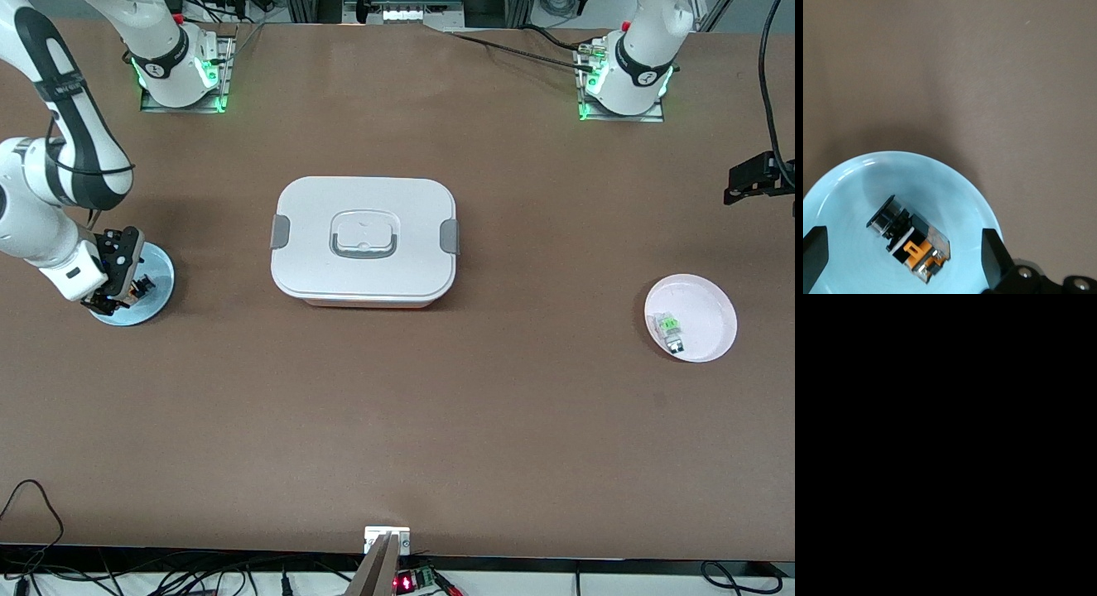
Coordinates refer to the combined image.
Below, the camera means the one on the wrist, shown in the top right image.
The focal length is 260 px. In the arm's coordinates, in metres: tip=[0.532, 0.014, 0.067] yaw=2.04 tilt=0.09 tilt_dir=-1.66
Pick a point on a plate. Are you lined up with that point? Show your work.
Plate: pixel (835, 206)
Spot straight below the gripper: (917, 201)
Error right in the picture ≈ -0.074 m
Error up in the picture ≈ -0.005 m
Picture right, in the arm's axes = (cos(yaw), sin(yaw)) = (cos(2.04), sin(2.04)) = (-0.452, 0.892)
Picture up, in the arm's axes = (-sin(yaw), cos(yaw)) = (-0.892, -0.452)
Move = error right × picture right + error up × picture up = -0.074 × (-0.452, 0.892) + (-0.005) × (-0.892, -0.452) = (0.038, -0.064) m
Target = tip + move = (0.532, 0.014) + (0.038, -0.064) = (0.570, -0.050) m
Distance to move = √(0.038² + (-0.064)²) = 0.074 m
Lined up (within 0.02 m)? 0.074 ≥ 0.02, so no
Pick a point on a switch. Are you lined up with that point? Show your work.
Switch: pixel (909, 240)
Spot straight below the gripper: (917, 201)
Error right in the picture ≈ -0.004 m
Error up in the picture ≈ -0.021 m
Picture right, in the arm's axes = (cos(yaw), sin(yaw)) = (cos(2.04), sin(2.04)) = (-0.452, 0.892)
Picture up, in the arm's axes = (-sin(yaw), cos(yaw)) = (-0.892, -0.452)
Move = error right × picture right + error up × picture up = -0.004 × (-0.452, 0.892) + (-0.021) × (-0.892, -0.452) = (0.021, 0.006) m
Target = tip + move = (0.532, 0.014) + (0.021, 0.006) = (0.553, 0.020) m
Distance to move = √(0.021² + 0.006²) = 0.022 m
Lined up (within 0.02 m)? 0.022 ≥ 0.02, so no
